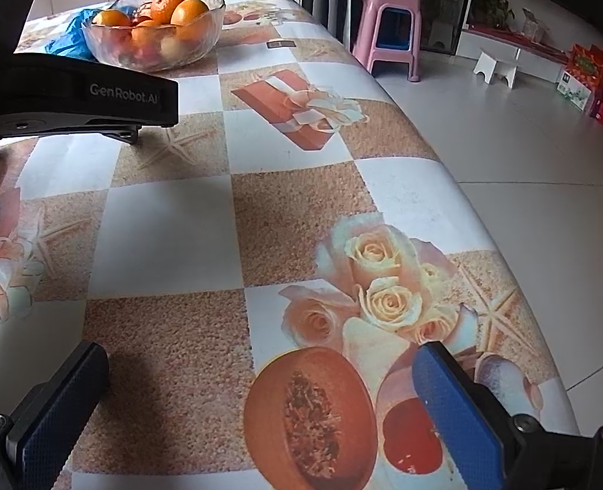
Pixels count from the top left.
Measured from the camera, pixel (0, 209) is 0.143 meters away.
Of pixel (265, 169) and the pink stool @ (389, 27), the one with the larger depth is the pink stool @ (389, 27).
Of the two, pixel (538, 180) and pixel (187, 302), the one nearest the camera is pixel (187, 302).
The distance of pixel (400, 75) from the pink stool @ (389, 27) is about 0.284 meters.
From the camera's viewpoint, the farther of pixel (376, 53) and pixel (289, 202) is pixel (376, 53).
In this image, the depth of pixel (400, 75) is roughly 1.688 meters.
